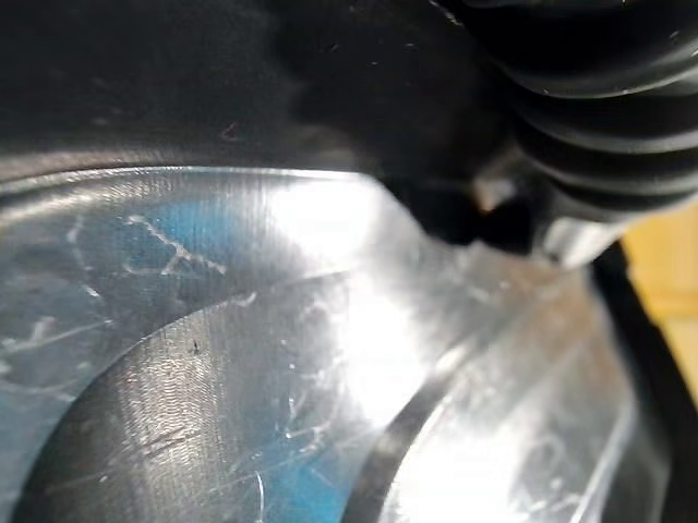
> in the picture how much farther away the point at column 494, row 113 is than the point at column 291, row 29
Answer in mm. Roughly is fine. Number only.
22
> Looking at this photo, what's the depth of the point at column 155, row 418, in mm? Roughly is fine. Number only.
61
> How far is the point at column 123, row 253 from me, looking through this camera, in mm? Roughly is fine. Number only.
59
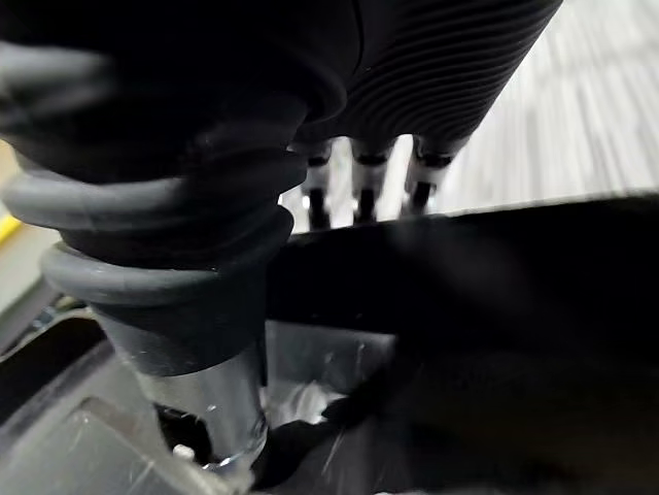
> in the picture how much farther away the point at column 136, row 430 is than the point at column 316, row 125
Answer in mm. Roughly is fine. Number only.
42
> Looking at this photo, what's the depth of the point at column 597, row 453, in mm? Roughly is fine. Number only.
63
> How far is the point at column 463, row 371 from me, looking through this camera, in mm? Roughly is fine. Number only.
87
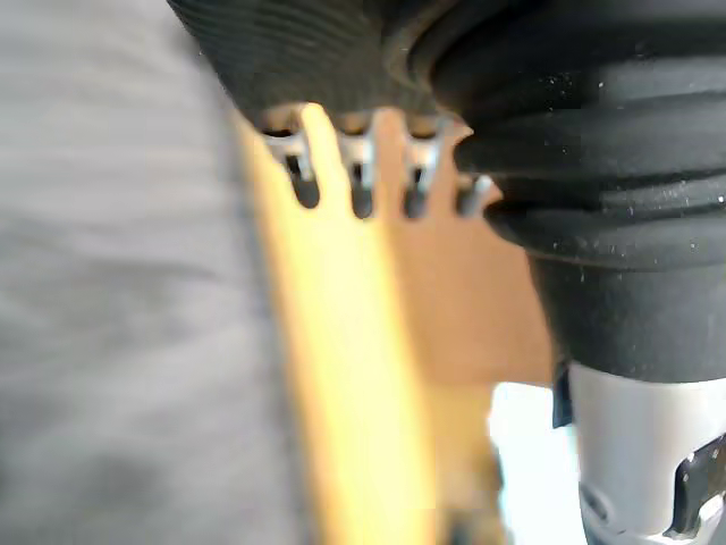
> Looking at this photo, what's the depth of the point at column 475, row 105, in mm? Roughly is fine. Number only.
65
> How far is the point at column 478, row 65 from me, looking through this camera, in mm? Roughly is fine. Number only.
61
